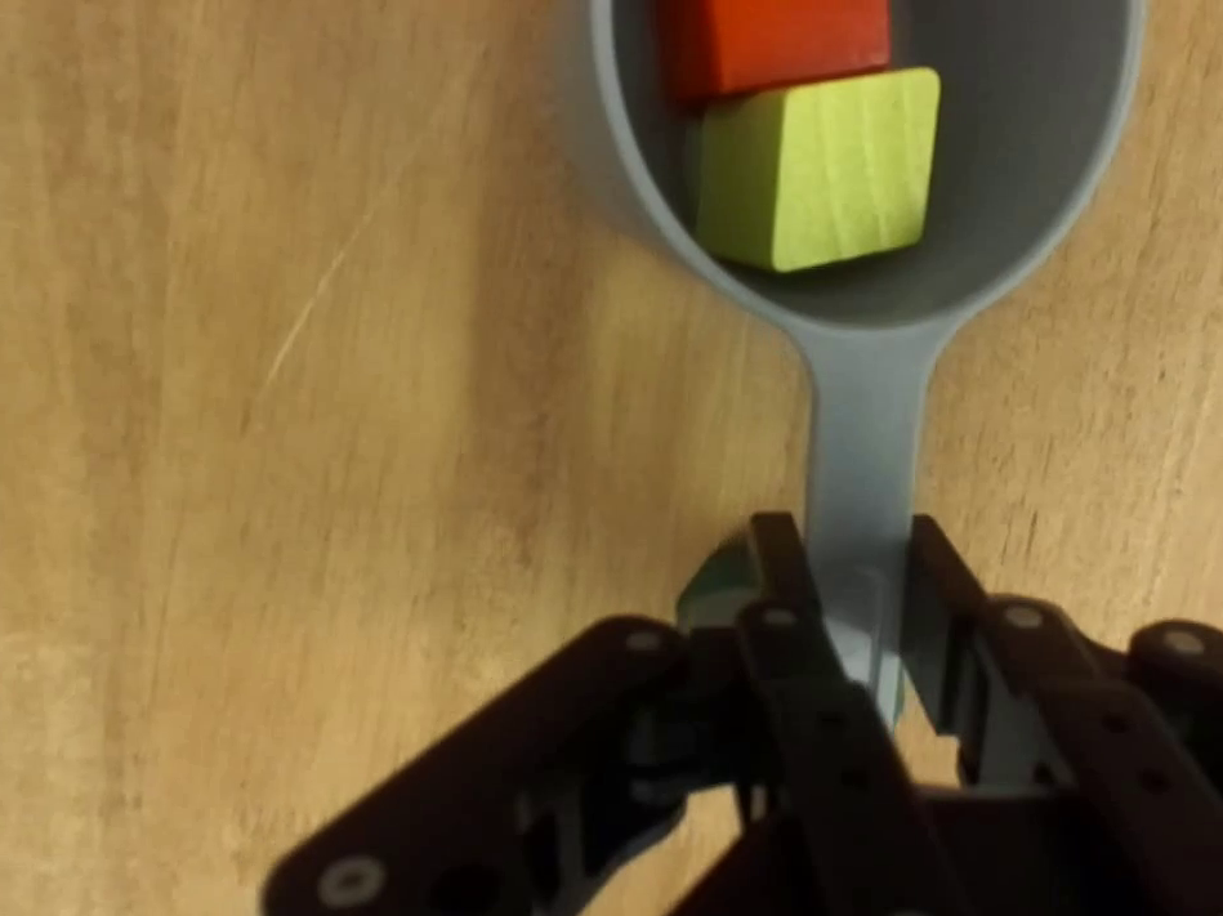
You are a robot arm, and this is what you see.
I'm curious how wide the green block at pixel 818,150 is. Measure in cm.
2.8
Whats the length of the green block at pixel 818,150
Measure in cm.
4.3
